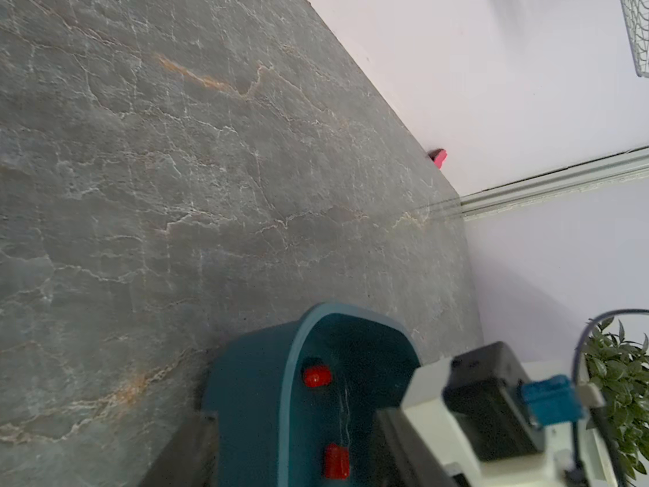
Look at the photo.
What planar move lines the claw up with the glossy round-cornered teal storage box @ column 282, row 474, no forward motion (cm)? left 0.2 and down 5.0
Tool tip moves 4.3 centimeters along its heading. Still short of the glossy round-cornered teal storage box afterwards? no
